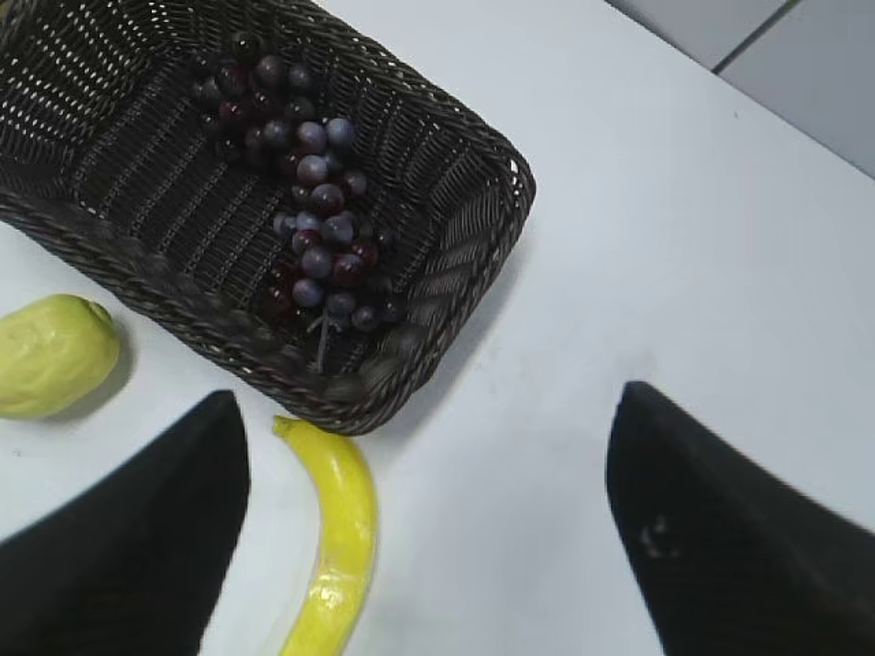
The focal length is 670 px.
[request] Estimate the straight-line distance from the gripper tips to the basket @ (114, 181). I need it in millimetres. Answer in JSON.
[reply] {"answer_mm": 397}
